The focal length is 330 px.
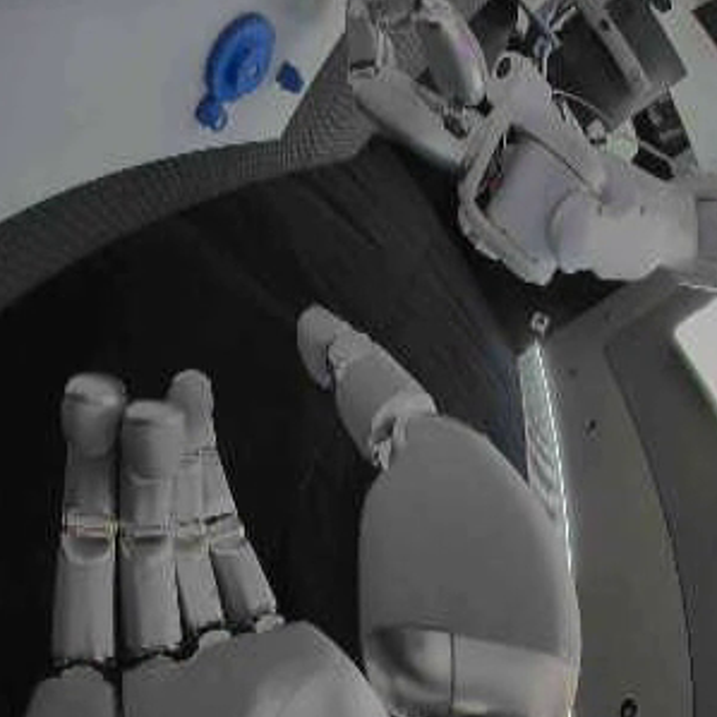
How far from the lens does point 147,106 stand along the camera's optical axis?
6.39 inches

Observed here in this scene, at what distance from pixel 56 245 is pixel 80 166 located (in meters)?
0.060

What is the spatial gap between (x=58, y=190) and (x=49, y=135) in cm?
3.7

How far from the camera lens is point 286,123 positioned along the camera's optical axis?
0.353m

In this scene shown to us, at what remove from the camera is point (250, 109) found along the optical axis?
0.271 m

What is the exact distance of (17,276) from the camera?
14.0 cm

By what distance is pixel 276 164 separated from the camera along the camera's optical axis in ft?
1.449

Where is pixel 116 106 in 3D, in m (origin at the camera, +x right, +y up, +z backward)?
(-0.130, 0.129, -0.139)

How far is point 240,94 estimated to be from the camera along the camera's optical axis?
0.214 meters

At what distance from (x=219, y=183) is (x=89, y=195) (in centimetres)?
18.2

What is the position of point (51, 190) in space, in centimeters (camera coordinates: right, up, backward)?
(-17.0, 9.2, -12.8)

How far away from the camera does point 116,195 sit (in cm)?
19.7

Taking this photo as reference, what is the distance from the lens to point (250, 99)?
259mm

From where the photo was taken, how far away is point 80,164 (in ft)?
0.459

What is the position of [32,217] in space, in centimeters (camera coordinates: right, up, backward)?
(-19.2, 8.5, -13.0)
